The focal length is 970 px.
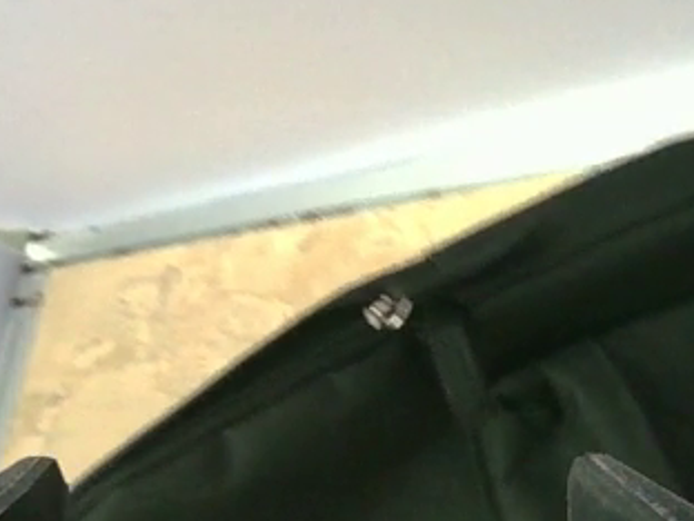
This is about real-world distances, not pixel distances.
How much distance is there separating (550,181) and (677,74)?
0.074m

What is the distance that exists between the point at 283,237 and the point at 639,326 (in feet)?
0.928

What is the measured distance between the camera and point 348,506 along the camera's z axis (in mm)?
364

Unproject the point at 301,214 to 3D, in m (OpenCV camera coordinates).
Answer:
(-0.028, -0.026, 0.591)

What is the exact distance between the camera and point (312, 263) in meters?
0.561

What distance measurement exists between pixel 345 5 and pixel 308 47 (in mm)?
41

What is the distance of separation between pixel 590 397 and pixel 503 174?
186 millimetres

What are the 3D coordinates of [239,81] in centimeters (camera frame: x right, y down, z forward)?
(-5.8, -9.3, 52.6)

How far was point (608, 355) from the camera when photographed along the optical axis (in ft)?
1.147

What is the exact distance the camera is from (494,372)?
1.196ft

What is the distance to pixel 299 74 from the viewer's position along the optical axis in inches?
20.08

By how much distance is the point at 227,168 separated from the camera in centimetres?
62.5

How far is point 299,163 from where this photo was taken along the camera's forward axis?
600 millimetres

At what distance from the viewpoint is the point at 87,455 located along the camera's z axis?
0.628 meters

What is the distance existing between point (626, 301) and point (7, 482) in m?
0.263

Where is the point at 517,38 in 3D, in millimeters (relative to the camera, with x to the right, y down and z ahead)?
(76, -98, 452)

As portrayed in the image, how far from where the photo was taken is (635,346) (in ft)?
1.130

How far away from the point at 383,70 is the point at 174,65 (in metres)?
0.114
